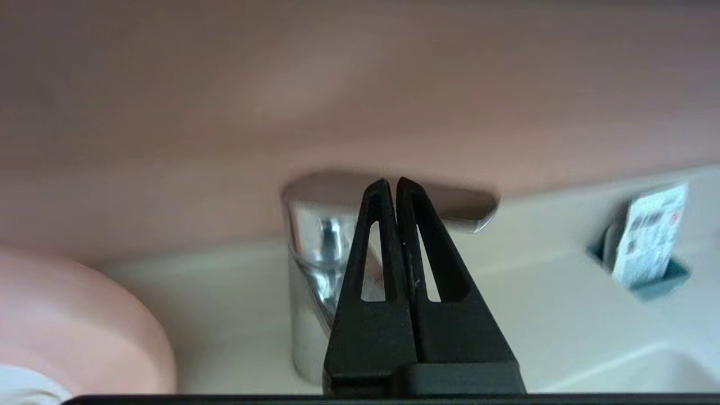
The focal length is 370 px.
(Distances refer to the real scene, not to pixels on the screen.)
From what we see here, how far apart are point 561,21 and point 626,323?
0.256m

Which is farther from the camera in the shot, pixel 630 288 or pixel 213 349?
pixel 630 288

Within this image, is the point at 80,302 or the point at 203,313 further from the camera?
the point at 203,313

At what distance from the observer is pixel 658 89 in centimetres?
31.9

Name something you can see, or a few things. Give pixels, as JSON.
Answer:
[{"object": "faucet", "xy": [315, 270]}]

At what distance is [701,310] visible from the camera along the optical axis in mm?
395

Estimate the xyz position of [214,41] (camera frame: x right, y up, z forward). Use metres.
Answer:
(-0.078, 0.088, 0.191)

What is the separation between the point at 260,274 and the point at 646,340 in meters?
0.320

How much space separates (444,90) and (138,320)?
22.8cm

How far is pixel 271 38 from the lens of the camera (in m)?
0.199

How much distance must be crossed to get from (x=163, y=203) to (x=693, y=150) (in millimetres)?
505

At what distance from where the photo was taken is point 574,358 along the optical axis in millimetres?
285

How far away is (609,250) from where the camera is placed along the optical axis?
380 millimetres

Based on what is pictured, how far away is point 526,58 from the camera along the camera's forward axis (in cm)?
26.0

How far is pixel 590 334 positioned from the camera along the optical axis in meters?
0.303

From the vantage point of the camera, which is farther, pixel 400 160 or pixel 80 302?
pixel 400 160

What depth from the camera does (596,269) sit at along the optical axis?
14.35 inches

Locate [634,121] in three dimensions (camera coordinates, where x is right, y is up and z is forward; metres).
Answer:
(0.251, 0.080, 0.331)
